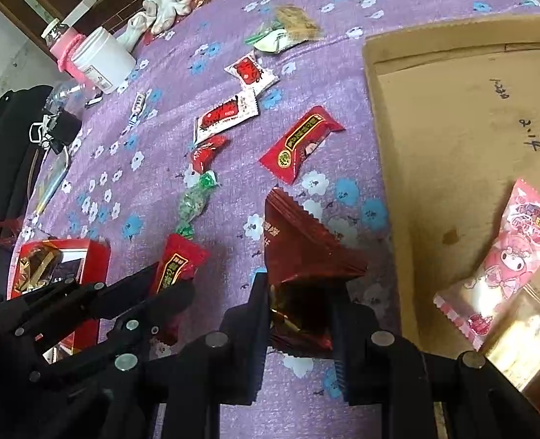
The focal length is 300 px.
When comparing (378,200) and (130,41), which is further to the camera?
(130,41)

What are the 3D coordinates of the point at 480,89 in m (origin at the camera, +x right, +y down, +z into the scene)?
(0.162, -0.100, 0.175)

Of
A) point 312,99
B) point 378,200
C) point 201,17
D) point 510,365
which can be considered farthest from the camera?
point 201,17

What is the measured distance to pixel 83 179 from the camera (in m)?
0.386

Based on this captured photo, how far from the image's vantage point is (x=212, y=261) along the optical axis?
23.3 centimetres

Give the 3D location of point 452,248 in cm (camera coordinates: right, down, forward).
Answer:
(10.9, 1.9, 15.6)

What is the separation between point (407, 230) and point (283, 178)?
0.101 metres

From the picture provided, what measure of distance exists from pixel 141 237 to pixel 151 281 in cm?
11.6

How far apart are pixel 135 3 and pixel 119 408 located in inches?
57.15

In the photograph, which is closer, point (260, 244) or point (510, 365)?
point (510, 365)

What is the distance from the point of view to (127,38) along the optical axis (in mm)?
490

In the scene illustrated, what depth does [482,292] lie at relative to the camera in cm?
12.4

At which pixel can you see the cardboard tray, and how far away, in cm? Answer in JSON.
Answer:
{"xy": [472, 108], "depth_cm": 17.5}

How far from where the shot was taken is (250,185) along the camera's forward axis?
9.61 inches

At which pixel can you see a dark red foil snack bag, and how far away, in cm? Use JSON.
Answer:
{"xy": [301, 259], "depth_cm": 10.7}

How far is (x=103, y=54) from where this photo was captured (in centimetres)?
40.2

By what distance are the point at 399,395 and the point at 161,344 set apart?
0.218 meters

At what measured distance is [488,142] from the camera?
16.1cm

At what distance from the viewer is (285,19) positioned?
28.2cm
